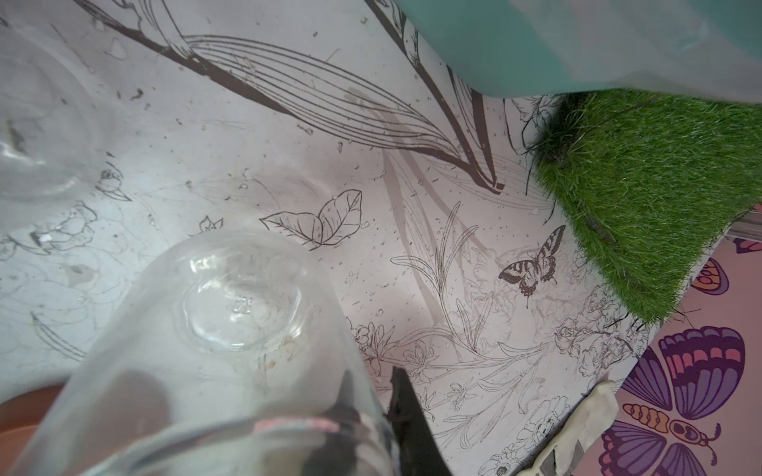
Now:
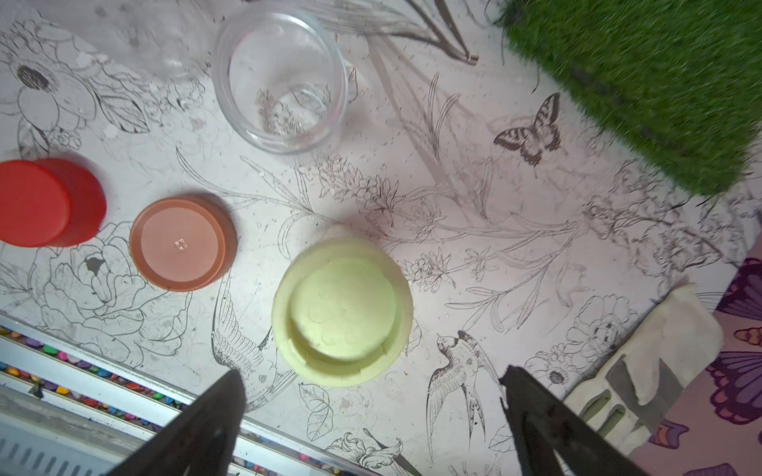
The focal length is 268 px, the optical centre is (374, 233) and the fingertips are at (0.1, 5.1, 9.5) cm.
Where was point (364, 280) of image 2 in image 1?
out of view
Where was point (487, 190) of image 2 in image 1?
[482, 325]
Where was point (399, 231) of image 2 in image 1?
[386, 379]
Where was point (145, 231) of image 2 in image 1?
out of view
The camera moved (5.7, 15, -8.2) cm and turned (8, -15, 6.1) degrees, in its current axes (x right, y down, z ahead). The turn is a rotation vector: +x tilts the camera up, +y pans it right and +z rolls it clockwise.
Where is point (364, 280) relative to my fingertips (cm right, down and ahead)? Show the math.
Match in image 1: out of view, so can't triangulate
Depth ≈ 15.9 cm
Right of the camera ≈ -0.6 cm
Down from the camera ≈ 2.6 cm
Offset = (right, down, depth) − fingertips = (-0.6, 2.6, 15.9) − (0.1, 5.1, 9.5) = (-0.7, -2.5, 6.4) cm
Is that point where the fingertips would close? no
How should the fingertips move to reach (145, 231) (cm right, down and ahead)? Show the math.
Match in image 1: out of view, so can't triangulate
Depth ≈ 23.5 cm
Right of the camera = (x − centre x) × depth / focal length = (145 − 374) × 23.5 / 268 = -20.1 cm
Down from the camera = (y − centre y) × depth / focal length = (231 − 233) × 23.5 / 268 = -0.2 cm
Offset = (right, down, depth) − fingertips = (-20.1, -0.2, 23.5) − (0.1, 5.1, 9.5) = (-20.2, -5.3, 14.0) cm
Is that point where the fingertips would close? no
